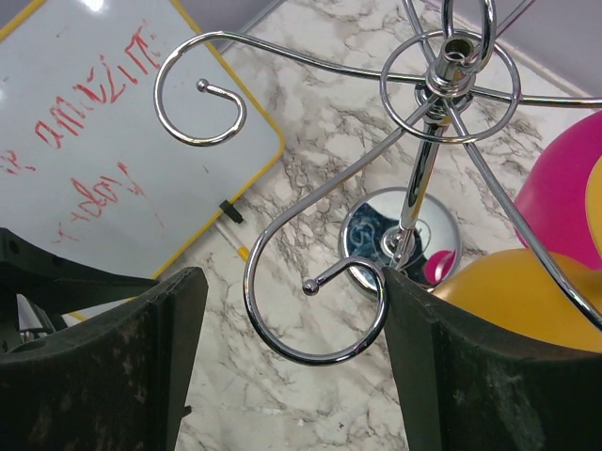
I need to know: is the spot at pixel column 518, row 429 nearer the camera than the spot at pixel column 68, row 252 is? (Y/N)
Y
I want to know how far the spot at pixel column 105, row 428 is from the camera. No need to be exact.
It's about 8 cm away.
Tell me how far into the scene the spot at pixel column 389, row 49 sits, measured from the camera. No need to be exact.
The spot at pixel column 389, row 49 sits about 54 cm away.
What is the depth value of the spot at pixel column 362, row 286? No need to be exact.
44 cm from the camera.
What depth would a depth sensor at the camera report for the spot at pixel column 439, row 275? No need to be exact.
I'd say 43 cm.
